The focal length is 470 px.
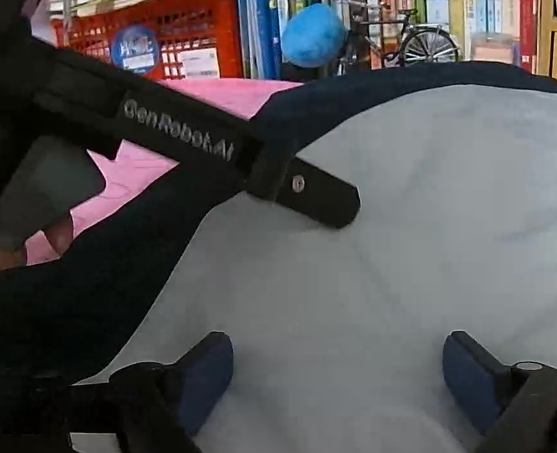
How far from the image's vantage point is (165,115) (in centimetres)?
12.4

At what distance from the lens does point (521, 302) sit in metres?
0.129

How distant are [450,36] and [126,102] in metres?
0.472

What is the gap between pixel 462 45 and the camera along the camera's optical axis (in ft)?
1.608

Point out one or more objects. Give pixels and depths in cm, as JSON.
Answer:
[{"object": "red plastic crate", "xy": [162, 30], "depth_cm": 60.6}]

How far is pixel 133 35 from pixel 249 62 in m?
0.197

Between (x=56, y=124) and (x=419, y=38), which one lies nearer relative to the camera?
(x=56, y=124)

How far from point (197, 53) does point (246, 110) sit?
180 millimetres

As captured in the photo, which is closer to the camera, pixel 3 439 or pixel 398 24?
pixel 3 439

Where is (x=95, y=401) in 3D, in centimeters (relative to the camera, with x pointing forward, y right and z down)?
(8.0, -3.4, 3.2)

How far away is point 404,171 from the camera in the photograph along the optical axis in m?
0.187

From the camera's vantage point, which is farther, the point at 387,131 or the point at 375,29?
the point at 375,29

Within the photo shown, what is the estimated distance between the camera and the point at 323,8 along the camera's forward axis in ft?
1.624

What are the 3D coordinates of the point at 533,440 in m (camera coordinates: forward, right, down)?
(0.061, 0.038, 0.033)

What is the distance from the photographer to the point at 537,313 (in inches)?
4.90

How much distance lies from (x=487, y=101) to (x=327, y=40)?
329 mm

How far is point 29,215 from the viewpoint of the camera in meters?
0.136

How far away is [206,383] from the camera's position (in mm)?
109
